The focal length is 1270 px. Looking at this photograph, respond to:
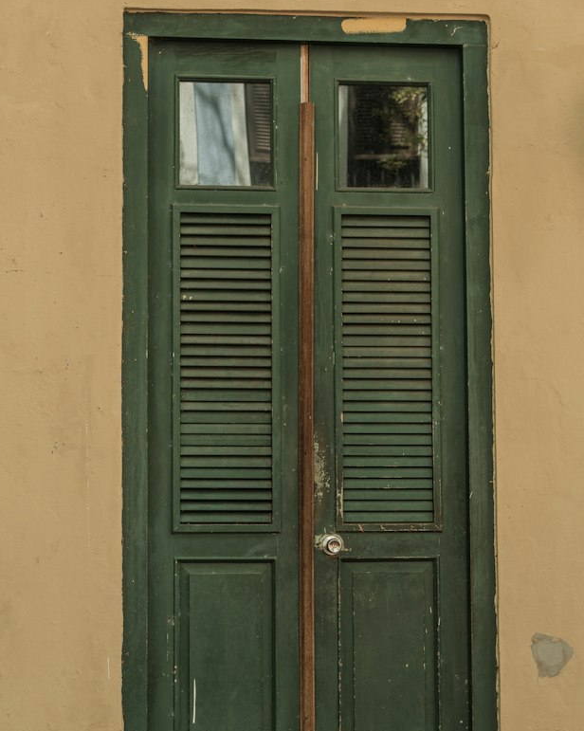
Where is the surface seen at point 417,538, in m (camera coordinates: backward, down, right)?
(-4.35, 0.59, 0.43)

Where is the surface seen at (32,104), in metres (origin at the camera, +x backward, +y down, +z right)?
(-4.30, -0.88, -0.88)

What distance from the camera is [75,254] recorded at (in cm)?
427

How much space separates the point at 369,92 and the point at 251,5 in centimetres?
51

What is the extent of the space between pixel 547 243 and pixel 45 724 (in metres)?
2.34

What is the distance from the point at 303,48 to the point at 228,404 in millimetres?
1273

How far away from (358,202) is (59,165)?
1.03 m

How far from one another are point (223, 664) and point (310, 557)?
460 mm

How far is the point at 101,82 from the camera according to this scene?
432 cm

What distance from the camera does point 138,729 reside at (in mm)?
4179

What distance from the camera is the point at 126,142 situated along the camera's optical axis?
4.33m

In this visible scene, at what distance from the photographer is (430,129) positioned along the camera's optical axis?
4471mm

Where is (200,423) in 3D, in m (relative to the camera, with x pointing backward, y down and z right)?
(-4.34, 0.20, -0.31)

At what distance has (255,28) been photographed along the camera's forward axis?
4.39 m

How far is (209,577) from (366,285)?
3.74ft

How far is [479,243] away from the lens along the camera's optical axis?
14.5 feet

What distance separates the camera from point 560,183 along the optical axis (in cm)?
442

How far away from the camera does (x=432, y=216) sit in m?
4.44
